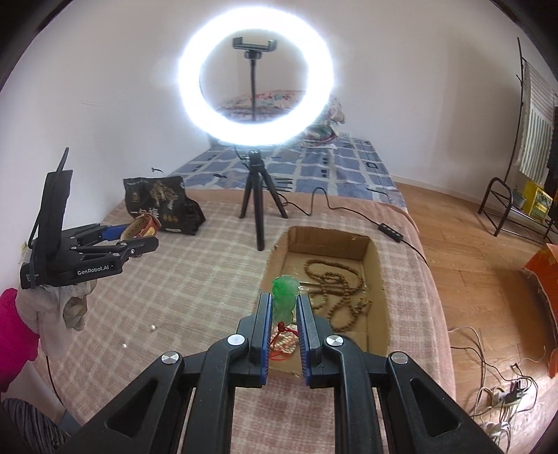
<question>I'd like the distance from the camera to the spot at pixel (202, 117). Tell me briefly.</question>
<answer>The range from the camera to the spot at pixel (202, 117) is 12.8 inches.</answer>
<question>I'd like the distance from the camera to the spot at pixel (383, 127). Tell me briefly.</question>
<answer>The range from the camera to the spot at pixel (383, 127) is 51.7 inches.</answer>
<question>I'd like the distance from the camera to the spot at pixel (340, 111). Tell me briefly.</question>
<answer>The range from the camera to the spot at pixel (340, 111) is 38.0 inches.</answer>
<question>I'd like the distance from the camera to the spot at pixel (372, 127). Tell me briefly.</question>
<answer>The range from the camera to the spot at pixel (372, 127) is 52.7 inches.</answer>
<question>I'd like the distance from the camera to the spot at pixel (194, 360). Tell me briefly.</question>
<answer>The range from the camera to the spot at pixel (194, 360) is 2.6 inches.</answer>
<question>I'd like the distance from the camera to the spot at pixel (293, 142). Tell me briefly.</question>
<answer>The range from the camera to the spot at pixel (293, 142) is 43.8 inches.</answer>
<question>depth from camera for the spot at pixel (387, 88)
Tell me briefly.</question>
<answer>Looking through the camera, the spot at pixel (387, 88) is about 43.4 inches away.</answer>
